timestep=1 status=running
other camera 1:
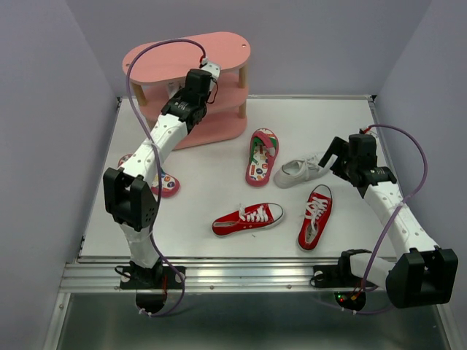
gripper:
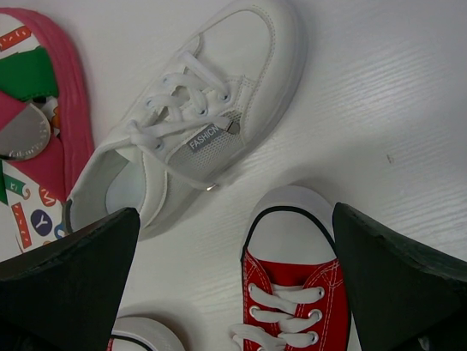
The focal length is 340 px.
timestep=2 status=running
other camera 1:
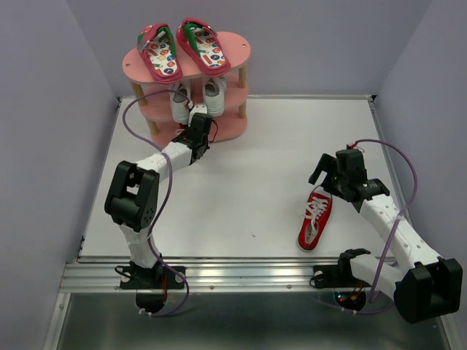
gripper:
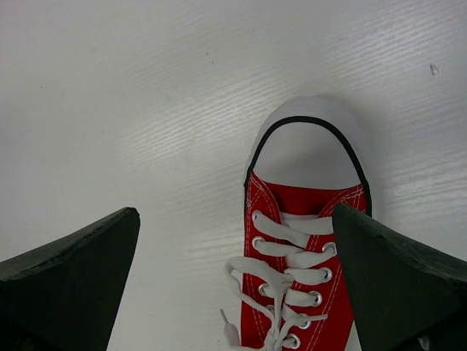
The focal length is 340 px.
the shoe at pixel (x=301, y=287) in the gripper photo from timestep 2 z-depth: 20.5 centimeters
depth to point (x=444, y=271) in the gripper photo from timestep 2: 7.2 centimeters
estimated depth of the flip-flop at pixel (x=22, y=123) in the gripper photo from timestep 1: 28.4 centimeters
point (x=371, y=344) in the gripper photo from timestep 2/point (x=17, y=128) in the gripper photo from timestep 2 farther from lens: point (x=17, y=128) in the gripper photo from timestep 2
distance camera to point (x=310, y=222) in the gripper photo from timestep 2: 19.8 centimeters
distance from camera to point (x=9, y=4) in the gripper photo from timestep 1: 35.3 centimeters
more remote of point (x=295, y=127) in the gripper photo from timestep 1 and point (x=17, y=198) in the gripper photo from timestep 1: point (x=17, y=198) in the gripper photo from timestep 1
